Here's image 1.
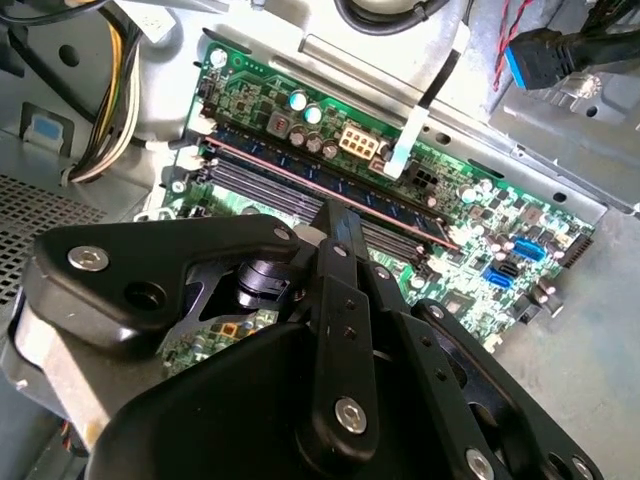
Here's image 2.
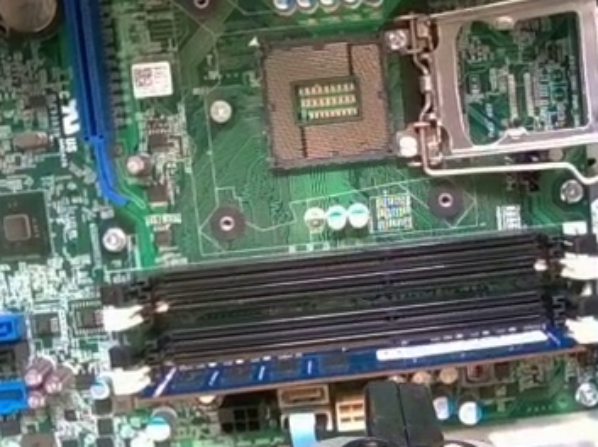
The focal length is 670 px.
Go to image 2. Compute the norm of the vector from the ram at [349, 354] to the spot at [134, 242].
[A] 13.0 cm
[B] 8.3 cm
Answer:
B
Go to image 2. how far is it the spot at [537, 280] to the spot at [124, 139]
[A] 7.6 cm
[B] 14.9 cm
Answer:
B
